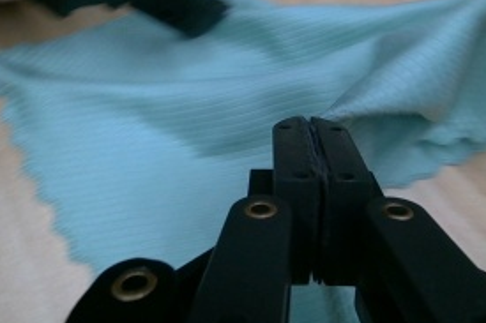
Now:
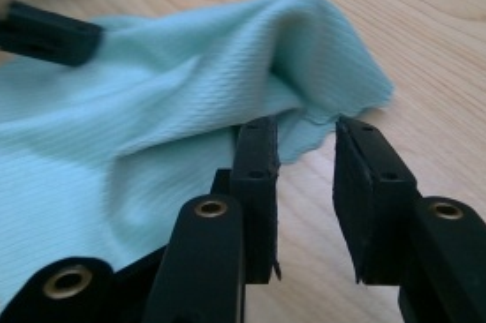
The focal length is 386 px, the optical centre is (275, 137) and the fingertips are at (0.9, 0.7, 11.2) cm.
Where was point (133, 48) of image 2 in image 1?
[258, 32]
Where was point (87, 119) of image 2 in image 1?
[207, 99]
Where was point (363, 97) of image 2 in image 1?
out of view
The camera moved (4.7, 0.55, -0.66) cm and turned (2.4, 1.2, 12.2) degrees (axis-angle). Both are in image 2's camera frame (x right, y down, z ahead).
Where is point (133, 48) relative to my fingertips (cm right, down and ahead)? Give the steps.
In image 1: (258, 32)
Lens distortion: small
Corrected for the turn = (258, 32) rotated by (-2.4, -1.2, -12.2) degrees = (230, 56)
Shift in x = 230 - 133 = 97 px
Pixels from centre = 230 - 275 = -45 px
Depth = (focal length * move right - pixels from centre * move ahead) / shift = (386 * 4.7 - (-45) * (-0.66)) / 97 = (1814.2 - 29.7) / 97 = 1784.5 / 97 = 18.4 cm
Right of the camera = (x - centre x) * depth / focal length = (133 - 275) * 18.4 / 386 = -6.8 cm
Down from the camera = (y - centre y) * depth / focal length = (48 - 137) * 18.4 / 386 = -4.2 cm
From the fingertips = (right, down, depth) - fingertips = (-6.8, -4.2, 18.4) - (0.9, 0.7, 11.2) = (-7.7, -4.9, 7.2) cm
Is that point where the fingertips would close? no
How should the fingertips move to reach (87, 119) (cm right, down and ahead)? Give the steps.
In image 1: (207, 99)
Lens distortion: small
Corrected for the turn = (207, 99) rotated by (-2.4, -1.2, -12.2) degrees = (194, 131)
Shift in x = 194 - 87 = 107 px
Pixels from centre = 194 - 275 = -81 px
Depth = (focal length * move right - pixels from centre * move ahead) / shift = (386 * 4.7 - (-81) * (-0.66)) / 107 = (1814.2 - 53.46) / 107 = 1760.74 / 107 = 16.5 cm
Right of the camera = (x - centre x) * depth / focal length = (87 - 275) * 16.5 / 386 = -8.0 cm
Down from the camera = (y - centre y) * depth / focal length = (119 - 137) * 16.5 / 386 = -0.8 cm
From the fingertips = (right, down, depth) - fingertips = (-8.0, -0.8, 16.5) - (0.9, 0.7, 11.2) = (-8.9, -1.5, 5.3) cm
Is that point where the fingertips would close? no
